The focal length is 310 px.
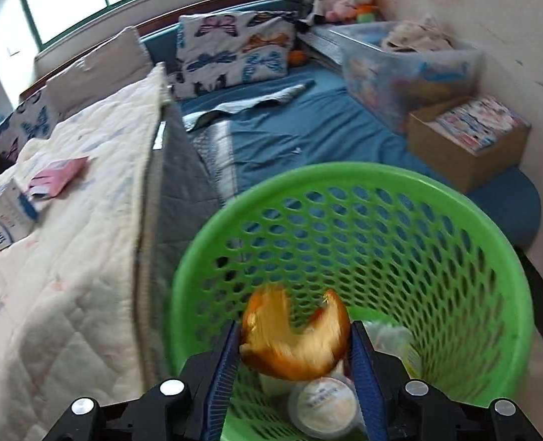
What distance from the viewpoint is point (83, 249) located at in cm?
23.6

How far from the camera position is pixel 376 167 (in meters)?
0.278

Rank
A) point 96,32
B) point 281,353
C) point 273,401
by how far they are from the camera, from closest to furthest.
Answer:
point 281,353, point 273,401, point 96,32

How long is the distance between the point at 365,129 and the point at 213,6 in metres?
1.447

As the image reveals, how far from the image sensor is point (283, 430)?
210 mm

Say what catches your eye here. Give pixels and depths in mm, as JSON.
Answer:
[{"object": "round white lid", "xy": [325, 405], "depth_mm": 245}, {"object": "green basket", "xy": [440, 207], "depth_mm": 245}, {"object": "orange peel", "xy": [295, 340], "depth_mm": 106}]

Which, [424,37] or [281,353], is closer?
[281,353]

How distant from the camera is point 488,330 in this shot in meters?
0.186

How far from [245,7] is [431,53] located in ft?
3.916

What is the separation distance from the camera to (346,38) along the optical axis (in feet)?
2.544

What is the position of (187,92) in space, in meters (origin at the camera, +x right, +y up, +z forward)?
(-0.412, 0.624, 1.372)

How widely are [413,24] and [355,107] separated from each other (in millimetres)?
341

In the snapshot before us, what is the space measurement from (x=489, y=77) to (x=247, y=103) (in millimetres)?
835

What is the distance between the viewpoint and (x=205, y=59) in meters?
1.342

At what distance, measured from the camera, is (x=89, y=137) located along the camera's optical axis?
44.4 cm

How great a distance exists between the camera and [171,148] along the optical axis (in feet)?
1.281

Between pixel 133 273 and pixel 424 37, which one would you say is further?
pixel 424 37

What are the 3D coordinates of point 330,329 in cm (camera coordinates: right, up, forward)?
(2.2, -4.0, 10.8)
